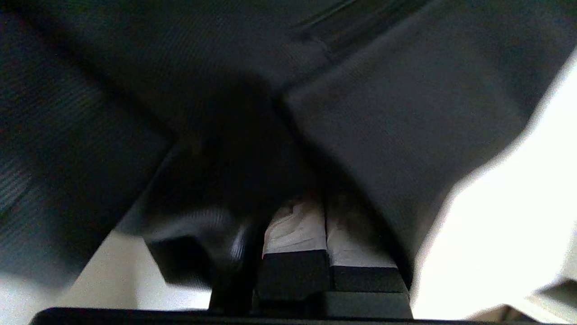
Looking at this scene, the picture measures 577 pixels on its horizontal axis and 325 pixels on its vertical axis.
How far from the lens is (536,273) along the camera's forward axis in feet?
1.119

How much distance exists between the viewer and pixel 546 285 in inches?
14.15

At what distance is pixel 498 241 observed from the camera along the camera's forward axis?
0.289 m

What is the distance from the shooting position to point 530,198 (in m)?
0.308

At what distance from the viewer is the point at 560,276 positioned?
14.62 inches
